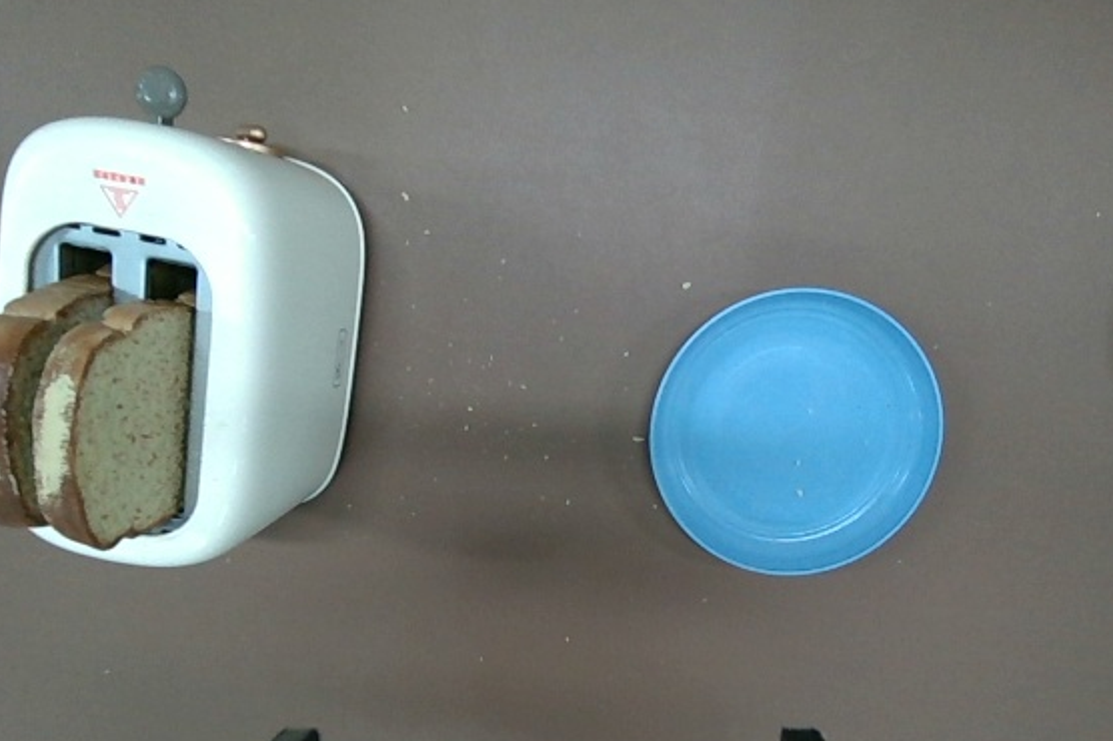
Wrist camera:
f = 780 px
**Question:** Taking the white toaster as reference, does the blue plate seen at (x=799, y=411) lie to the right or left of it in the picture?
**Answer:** right

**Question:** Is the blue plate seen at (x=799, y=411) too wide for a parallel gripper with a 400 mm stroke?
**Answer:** no

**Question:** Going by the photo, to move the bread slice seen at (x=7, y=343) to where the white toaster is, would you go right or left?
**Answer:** right

